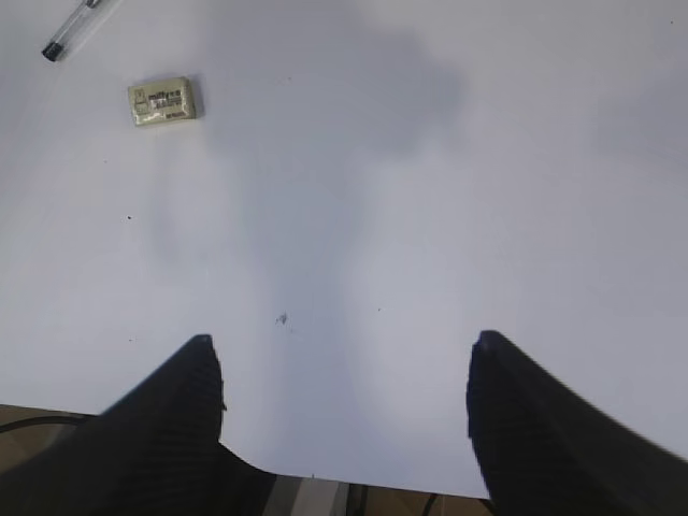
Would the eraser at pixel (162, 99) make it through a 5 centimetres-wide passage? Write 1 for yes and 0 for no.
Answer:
1
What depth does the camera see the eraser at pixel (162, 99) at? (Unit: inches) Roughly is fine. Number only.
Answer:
11
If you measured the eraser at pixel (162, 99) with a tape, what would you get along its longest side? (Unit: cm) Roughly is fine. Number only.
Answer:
3
